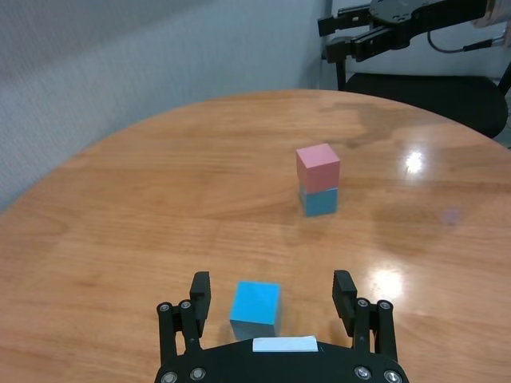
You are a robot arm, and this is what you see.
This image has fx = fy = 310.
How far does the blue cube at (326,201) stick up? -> 28 mm
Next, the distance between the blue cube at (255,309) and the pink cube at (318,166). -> 128 mm
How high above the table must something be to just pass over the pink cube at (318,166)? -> 60 mm
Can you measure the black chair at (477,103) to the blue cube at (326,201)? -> 1058 mm
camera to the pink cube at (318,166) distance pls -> 265 mm
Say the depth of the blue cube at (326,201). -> 293 mm
